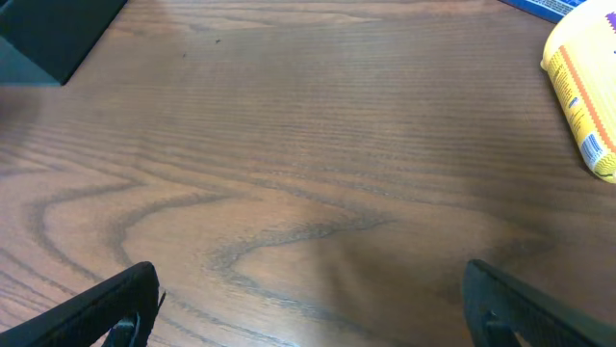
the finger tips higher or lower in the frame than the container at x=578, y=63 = Lower.
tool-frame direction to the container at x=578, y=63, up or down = Up.
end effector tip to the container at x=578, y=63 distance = 18.3 centimetres.
